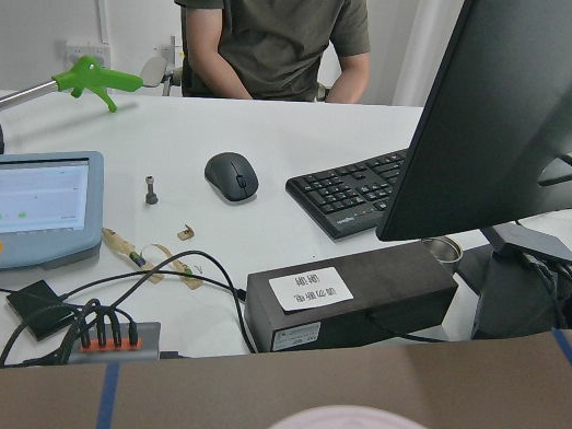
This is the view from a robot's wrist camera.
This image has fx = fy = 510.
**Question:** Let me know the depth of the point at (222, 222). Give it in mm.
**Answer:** 717 mm

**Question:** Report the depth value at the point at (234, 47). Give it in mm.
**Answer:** 1306 mm

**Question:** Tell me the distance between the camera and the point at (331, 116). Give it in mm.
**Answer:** 1015 mm

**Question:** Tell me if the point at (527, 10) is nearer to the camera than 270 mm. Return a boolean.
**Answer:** false

